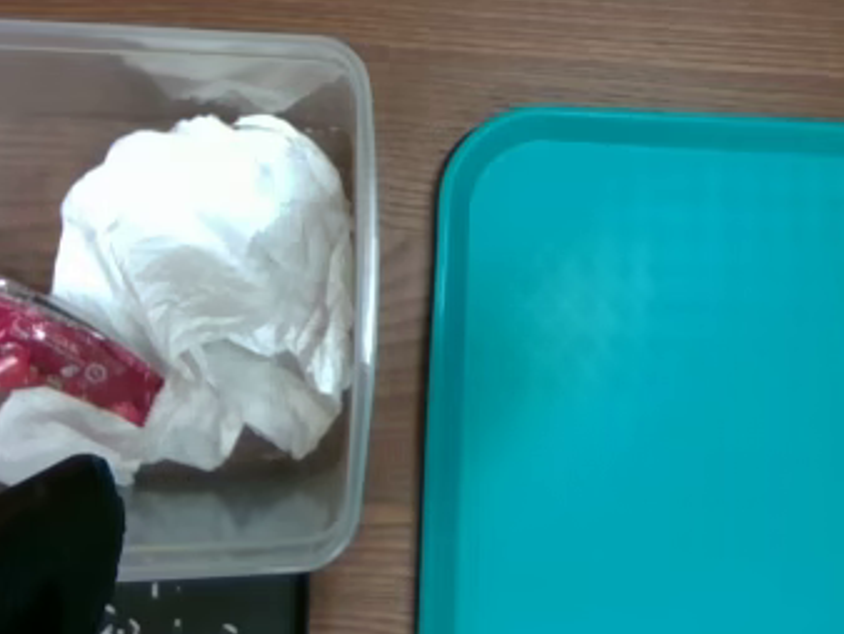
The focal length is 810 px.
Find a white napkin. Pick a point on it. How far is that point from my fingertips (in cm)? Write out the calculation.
Where the fingertips would meet: pixel (503, 503), depth ≈ 9.5 cm
White napkin: pixel (206, 240), depth ≈ 34.7 cm
Forward = object depth - fingertip depth = 34.7 - 9.5 = 25.2 cm
Right of the fingertips ≈ -13.0 cm
Down from the fingertips ≈ -2.3 cm
Total distance = √(forward² + right² + down²) = √(25.2² + (-13.0)² + (-2.3)²) = 28.4 cm
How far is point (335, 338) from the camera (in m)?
0.352
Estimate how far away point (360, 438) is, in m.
0.278
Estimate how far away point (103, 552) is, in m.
0.092
